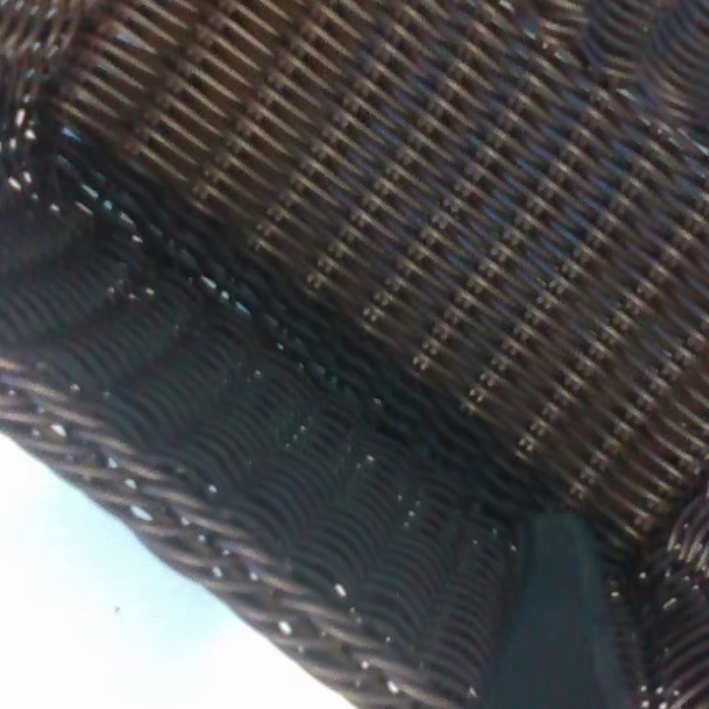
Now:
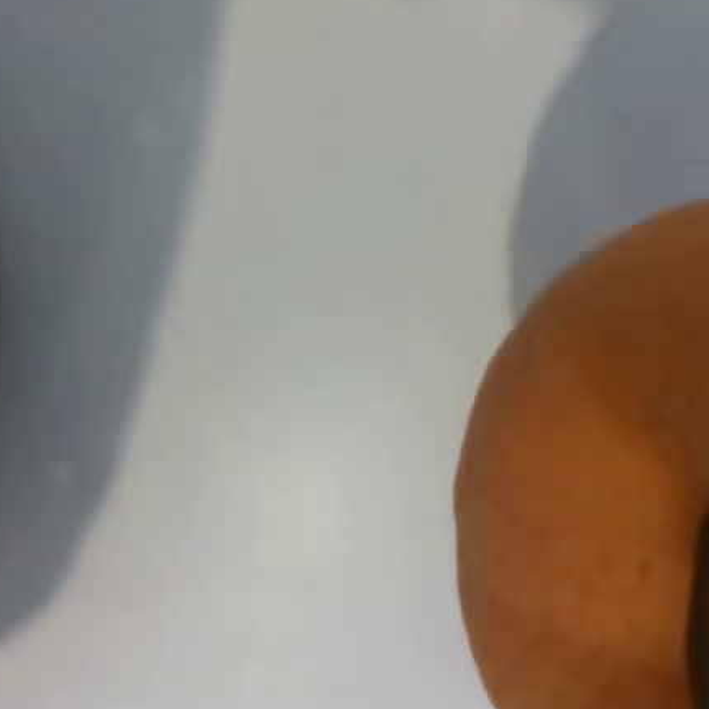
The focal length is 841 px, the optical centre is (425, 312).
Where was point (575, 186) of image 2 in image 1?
out of view
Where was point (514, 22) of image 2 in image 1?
out of view
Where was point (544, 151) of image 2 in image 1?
out of view
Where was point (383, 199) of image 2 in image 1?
out of view
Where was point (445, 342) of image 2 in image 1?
out of view
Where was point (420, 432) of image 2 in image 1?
out of view
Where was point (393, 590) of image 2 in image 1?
out of view
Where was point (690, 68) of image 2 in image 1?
out of view
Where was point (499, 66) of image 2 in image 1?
out of view
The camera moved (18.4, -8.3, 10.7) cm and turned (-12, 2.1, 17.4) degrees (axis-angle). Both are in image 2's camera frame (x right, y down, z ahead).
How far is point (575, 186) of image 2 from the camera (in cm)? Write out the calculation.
In image 1: out of view, so can't triangulate
Depth ≈ 18.8 cm
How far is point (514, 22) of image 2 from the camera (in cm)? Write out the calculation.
In image 1: out of view, so can't triangulate
Depth ≈ 17.9 cm
